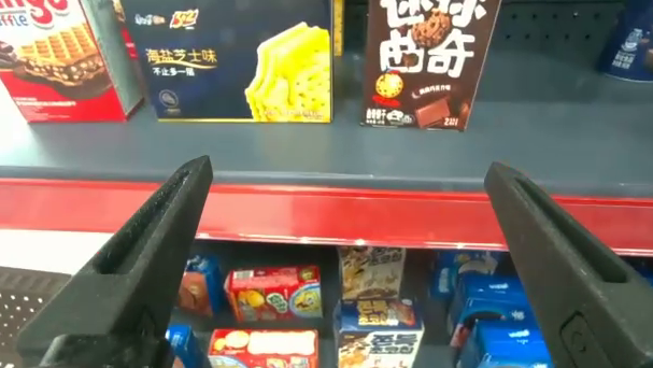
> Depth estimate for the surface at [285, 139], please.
Close to 30.3 centimeters.
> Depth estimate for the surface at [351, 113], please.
Close to 33.7 centimeters.
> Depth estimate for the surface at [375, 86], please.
Close to 29.3 centimeters.
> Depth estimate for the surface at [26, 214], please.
Close to 27.8 centimeters.
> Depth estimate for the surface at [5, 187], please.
Close to 26.7 centimeters.
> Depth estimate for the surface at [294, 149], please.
Close to 29.1 centimeters.
